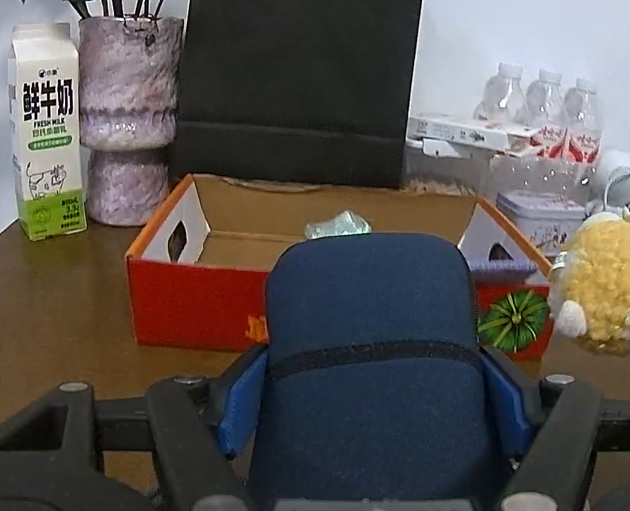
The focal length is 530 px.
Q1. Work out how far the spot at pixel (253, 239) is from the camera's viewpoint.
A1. roughly 23.2 in

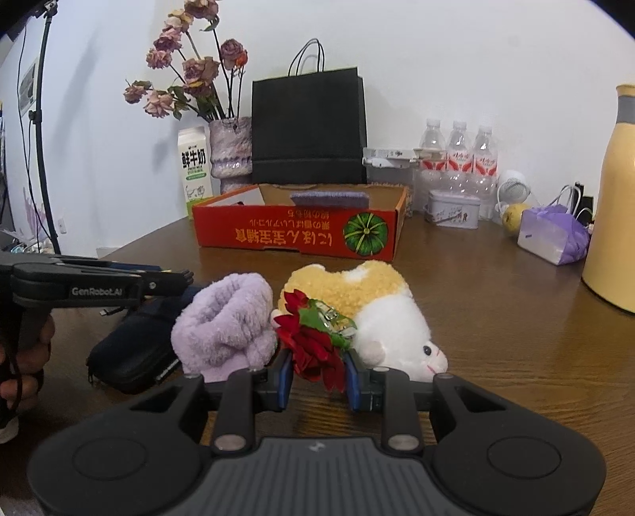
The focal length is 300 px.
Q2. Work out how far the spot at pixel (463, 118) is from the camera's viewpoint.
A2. roughly 21.4 in

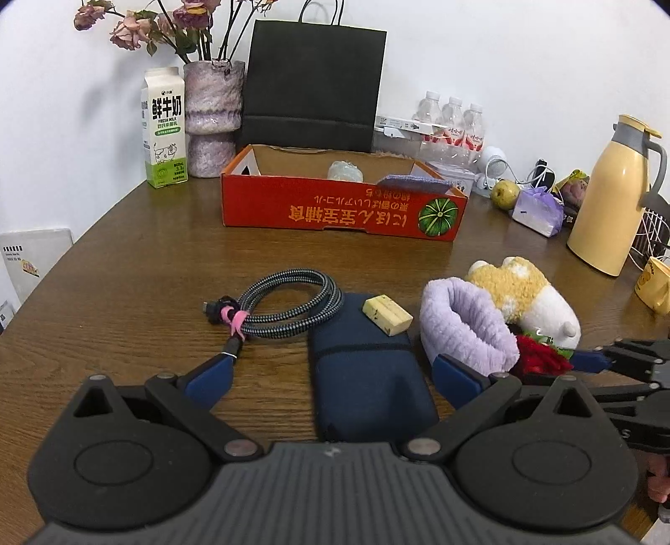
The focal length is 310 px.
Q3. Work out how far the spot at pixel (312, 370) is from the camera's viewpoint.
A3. roughly 8.0 in

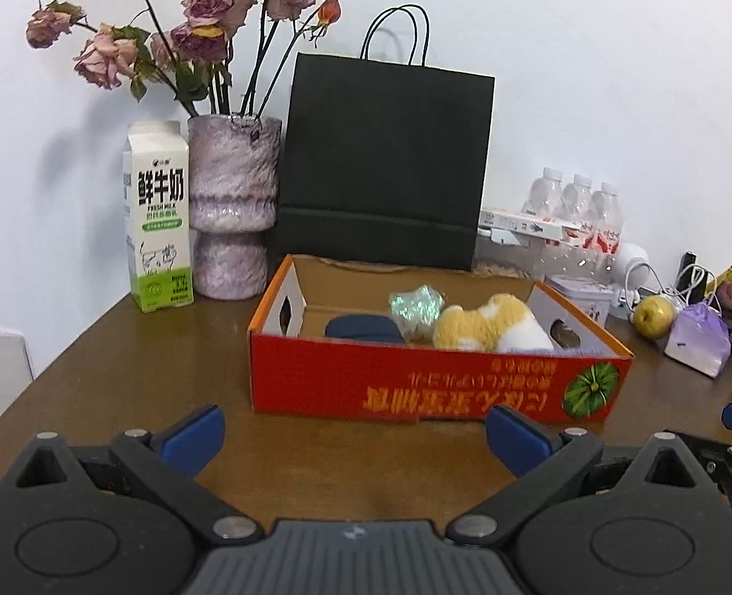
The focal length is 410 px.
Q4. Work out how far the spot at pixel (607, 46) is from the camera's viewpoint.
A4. roughly 21.2 in

